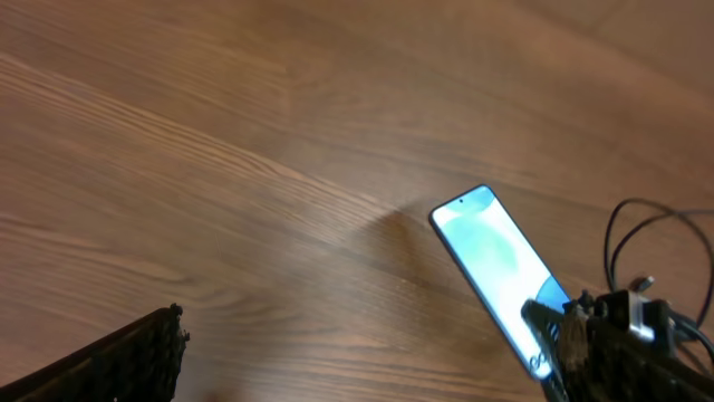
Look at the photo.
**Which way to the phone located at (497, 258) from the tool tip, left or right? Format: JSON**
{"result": "right"}

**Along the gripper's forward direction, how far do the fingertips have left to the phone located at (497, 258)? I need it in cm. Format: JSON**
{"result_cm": 18.6}

